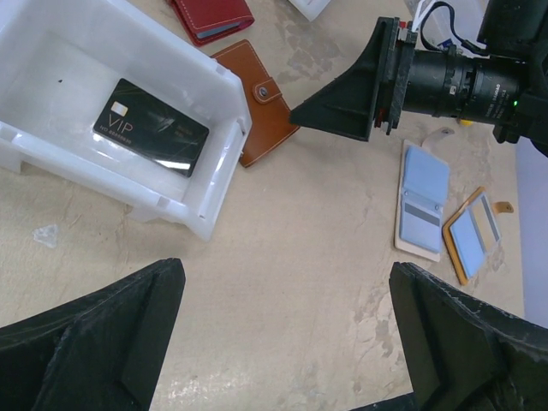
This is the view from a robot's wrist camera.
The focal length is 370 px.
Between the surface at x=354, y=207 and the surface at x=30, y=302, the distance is 331 mm.
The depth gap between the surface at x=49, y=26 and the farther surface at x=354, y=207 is 167 mm.
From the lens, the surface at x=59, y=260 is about 285 mm away.
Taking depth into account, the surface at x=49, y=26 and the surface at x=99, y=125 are 76 mm apart.
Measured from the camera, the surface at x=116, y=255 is 306 mm away.
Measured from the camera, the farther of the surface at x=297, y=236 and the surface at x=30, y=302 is the surface at x=297, y=236.
